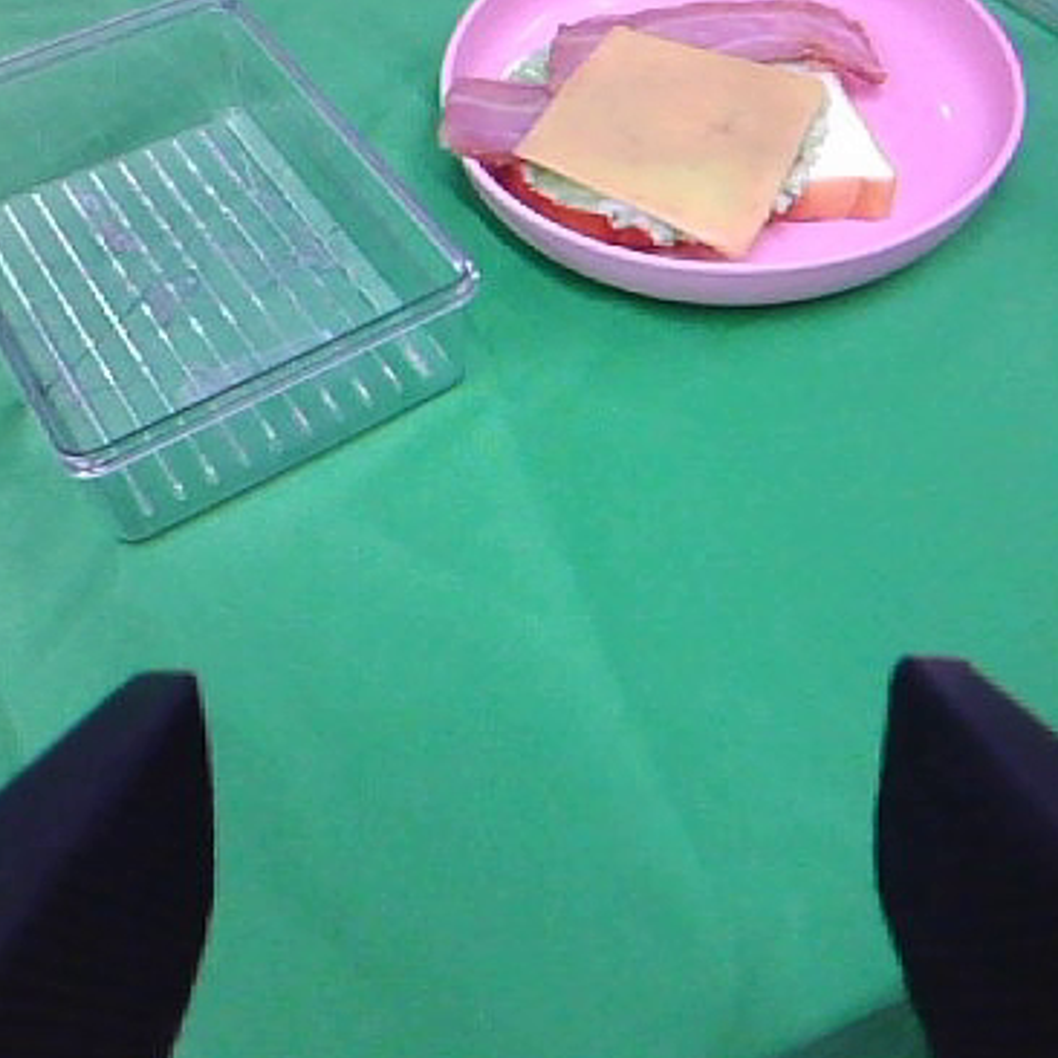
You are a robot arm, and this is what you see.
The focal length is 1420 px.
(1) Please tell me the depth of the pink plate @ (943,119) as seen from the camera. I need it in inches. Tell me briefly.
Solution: The camera is 21.1 inches from the pink plate @ (943,119).
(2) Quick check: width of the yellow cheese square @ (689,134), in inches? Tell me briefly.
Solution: 3.3 inches
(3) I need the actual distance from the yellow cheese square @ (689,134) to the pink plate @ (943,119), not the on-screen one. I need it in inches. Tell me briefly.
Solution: approx 4.3 inches
